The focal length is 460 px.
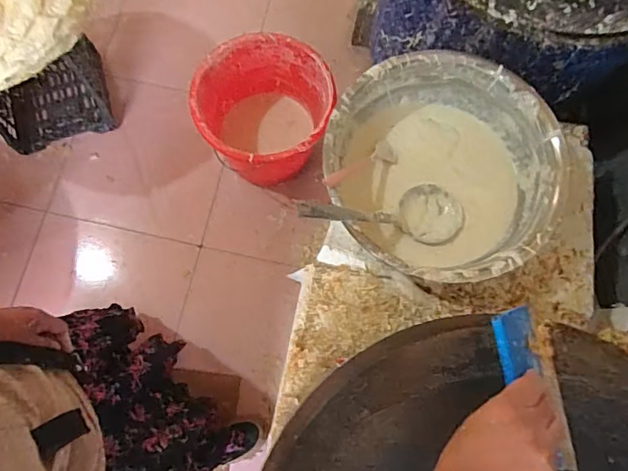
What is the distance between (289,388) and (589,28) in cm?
74.0

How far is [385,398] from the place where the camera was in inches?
19.63

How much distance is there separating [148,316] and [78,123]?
0.67m

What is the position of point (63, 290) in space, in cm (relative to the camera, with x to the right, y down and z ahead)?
(-74.2, 16.4, 133.9)

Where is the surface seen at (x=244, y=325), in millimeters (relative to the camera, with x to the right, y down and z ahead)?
(-206, 264, 1357)

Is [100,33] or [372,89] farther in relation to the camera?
[100,33]

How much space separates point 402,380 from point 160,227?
3.583ft

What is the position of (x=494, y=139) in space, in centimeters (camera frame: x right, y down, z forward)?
(34.2, -18.2, 89.7)

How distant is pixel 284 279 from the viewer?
4.553ft

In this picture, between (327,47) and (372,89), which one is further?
(327,47)

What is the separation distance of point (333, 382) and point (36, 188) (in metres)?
1.27

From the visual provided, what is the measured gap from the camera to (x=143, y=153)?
1.46 metres

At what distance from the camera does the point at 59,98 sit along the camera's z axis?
1.47 m

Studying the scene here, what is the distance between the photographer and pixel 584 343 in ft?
1.73

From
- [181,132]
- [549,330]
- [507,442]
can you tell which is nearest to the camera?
[507,442]

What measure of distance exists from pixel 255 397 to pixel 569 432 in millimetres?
930

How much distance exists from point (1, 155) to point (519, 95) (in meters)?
1.43

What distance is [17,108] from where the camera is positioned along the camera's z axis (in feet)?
4.74

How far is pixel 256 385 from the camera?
1291mm

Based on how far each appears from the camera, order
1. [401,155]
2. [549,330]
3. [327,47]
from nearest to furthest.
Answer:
[549,330]
[401,155]
[327,47]

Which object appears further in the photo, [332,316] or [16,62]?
[16,62]

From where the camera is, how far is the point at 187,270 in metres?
1.39

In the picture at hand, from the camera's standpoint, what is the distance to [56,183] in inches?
55.11
